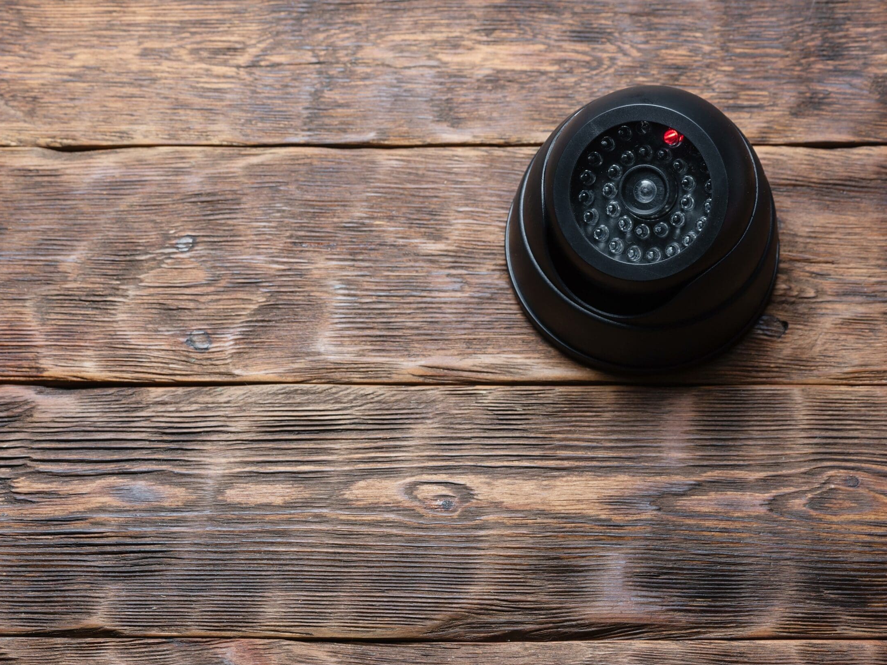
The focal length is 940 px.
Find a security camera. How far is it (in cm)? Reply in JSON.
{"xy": [644, 232], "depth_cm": 39.1}
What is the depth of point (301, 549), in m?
0.436
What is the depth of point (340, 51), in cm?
46.7
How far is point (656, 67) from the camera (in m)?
0.461
